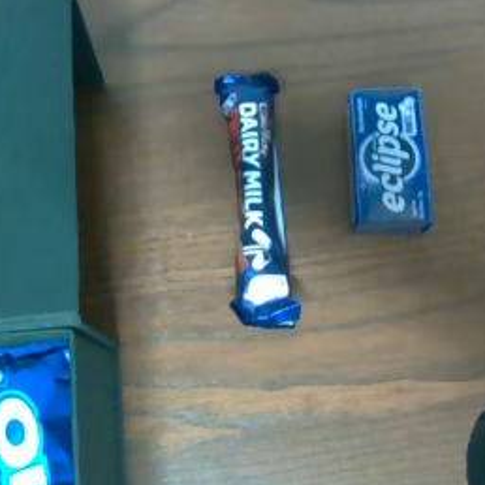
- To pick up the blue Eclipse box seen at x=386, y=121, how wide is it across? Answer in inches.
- 1.5 in
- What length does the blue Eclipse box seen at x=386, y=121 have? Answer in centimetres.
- 7.9 cm
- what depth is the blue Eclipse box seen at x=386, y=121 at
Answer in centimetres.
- 32.6 cm
